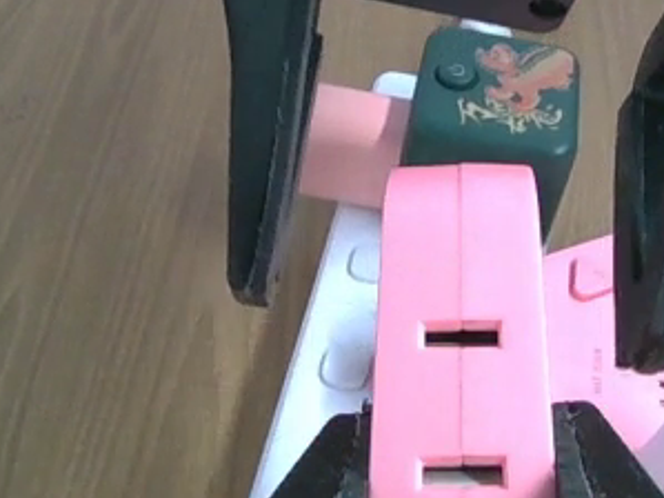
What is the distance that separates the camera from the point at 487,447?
0.254 feet

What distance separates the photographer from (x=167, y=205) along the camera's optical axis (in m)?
0.372

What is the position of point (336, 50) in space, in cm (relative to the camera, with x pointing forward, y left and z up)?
(43.1, -0.2, 9.9)

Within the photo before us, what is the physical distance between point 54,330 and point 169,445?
65 millimetres

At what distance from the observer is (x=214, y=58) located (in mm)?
425

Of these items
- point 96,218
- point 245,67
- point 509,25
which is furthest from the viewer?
point 96,218

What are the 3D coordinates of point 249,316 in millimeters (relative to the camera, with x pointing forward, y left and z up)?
(341, 30, -25)

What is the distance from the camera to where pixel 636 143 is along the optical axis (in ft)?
0.512

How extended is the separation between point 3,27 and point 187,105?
106 mm

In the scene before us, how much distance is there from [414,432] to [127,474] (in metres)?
0.245

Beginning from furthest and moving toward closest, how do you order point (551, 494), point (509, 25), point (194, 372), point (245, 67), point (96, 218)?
point (96, 218) > point (194, 372) > point (509, 25) > point (245, 67) > point (551, 494)

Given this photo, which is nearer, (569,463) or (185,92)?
(569,463)

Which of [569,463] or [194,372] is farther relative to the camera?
[194,372]

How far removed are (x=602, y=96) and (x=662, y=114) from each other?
0.269 metres

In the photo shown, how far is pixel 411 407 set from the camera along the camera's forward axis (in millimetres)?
80

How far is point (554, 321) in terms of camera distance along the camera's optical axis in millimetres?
268

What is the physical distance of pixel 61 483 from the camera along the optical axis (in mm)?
306

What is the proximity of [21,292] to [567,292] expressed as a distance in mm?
204

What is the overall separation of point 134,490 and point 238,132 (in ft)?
0.681

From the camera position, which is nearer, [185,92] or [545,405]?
[545,405]

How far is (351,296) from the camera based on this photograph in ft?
1.011

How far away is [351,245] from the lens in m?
0.318

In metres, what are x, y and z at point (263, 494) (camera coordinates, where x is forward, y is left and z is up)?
(0.272, 0.019, -0.072)
